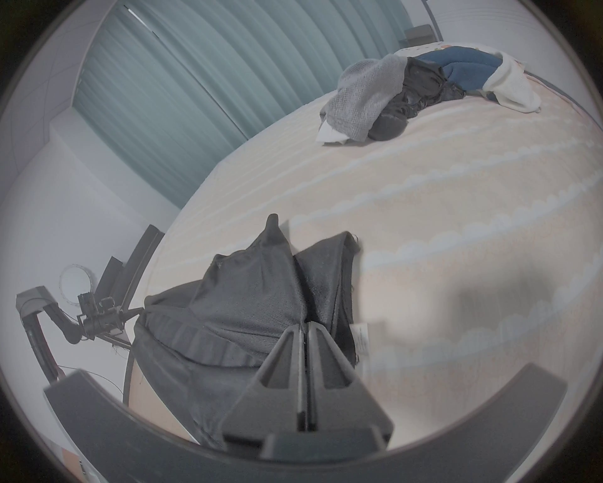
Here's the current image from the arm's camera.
**Question:** The surface at (377, 250) or the surface at (390, 112), farther from camera?
**Answer:** surface at (390, 112)

**Question:** What depth does the camera see the surface at (206, 127) at in mm? Roughly is fine. Digits only.
**Answer:** 1283

**Question:** How far does the surface at (341, 107) lie from the point of view of this shot in mm? Roughly is fine. Digits only.
**Answer:** 202

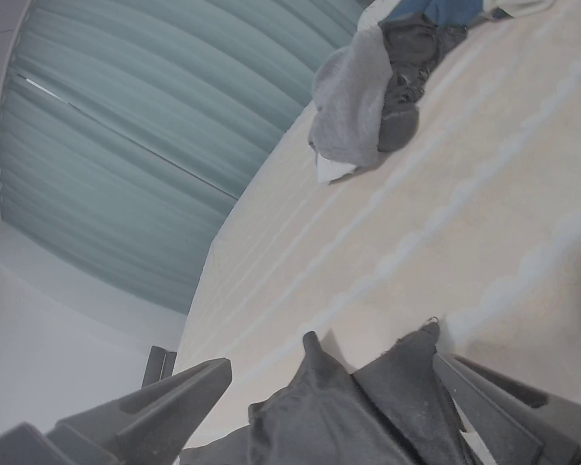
**Question:** The surface at (227, 202) or the surface at (370, 454), farther from camera?
**Answer:** surface at (227, 202)

**Question:** What depth does the camera see the surface at (319, 142) at in mm? Roughly is fine. Digits only.
**Answer:** 266

**Question:** How far does the surface at (336, 164) lie from the point of view of this shot in mm? Roughly is fine. Digits only.
**Answer:** 283

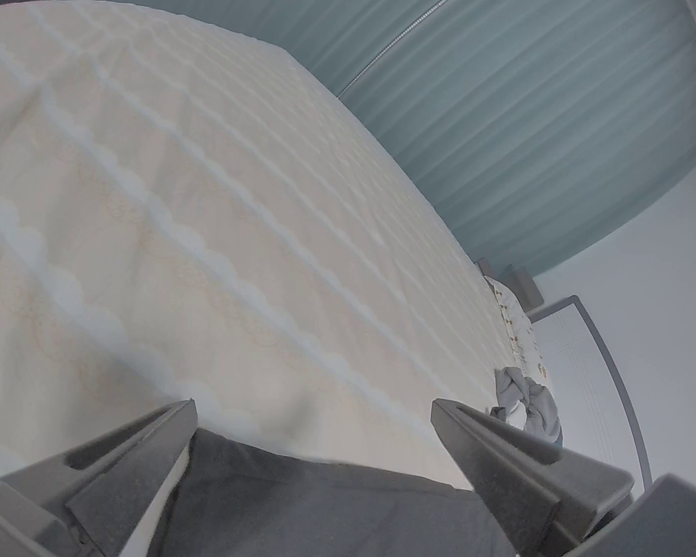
**Question:** The surface at (290, 488) or the surface at (532, 161), farther from camera?
**Answer:** surface at (532, 161)

**Question:** What depth does the camera see the surface at (458, 145) at in mm? Roughly is fine. Digits only.
**Answer:** 1242

**Question:** How far does the surface at (90, 322) lie from the point of view of this shot in mm? Roughly is fine. Digits only.
**Answer:** 81

